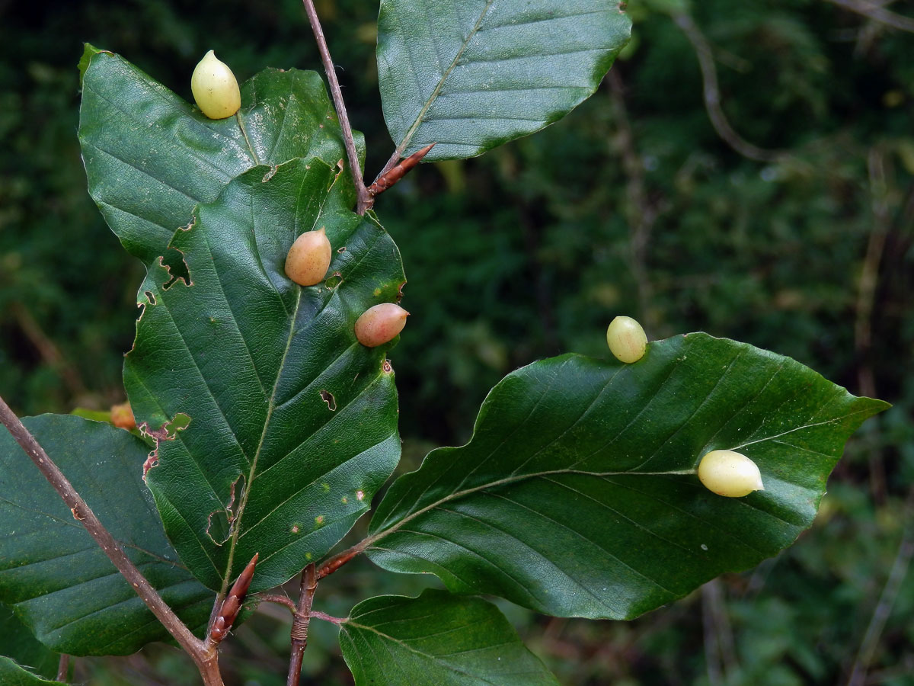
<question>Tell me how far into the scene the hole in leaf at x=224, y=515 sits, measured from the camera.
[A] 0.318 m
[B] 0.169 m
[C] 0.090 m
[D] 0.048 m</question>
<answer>B</answer>
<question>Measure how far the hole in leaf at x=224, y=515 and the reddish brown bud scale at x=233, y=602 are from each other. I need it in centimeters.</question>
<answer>1.3 cm.</answer>
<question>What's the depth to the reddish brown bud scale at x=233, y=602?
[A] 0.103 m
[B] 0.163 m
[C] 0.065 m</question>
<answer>B</answer>
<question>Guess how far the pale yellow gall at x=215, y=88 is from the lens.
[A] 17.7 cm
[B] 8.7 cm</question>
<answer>A</answer>
